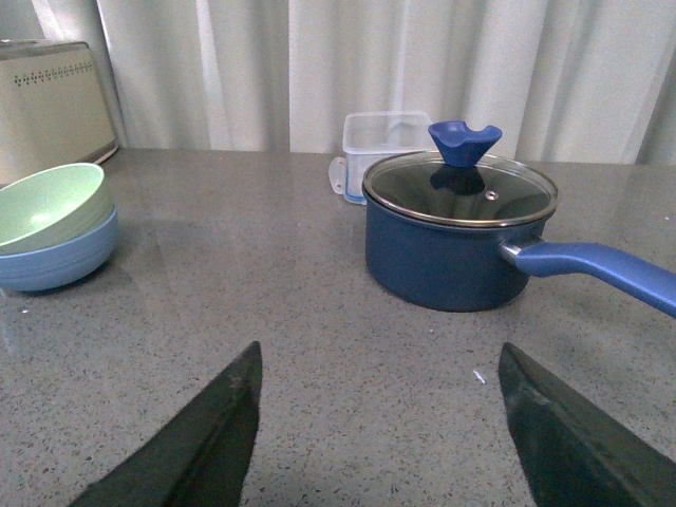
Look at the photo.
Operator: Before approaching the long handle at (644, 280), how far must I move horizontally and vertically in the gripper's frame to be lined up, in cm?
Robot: right 16.3 and down 5.7
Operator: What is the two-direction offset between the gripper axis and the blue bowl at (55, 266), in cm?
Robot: left 25.2 and down 11.6
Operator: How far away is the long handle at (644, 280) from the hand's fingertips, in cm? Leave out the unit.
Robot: 21.0
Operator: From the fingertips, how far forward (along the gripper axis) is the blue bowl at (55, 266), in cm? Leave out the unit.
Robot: 23.0
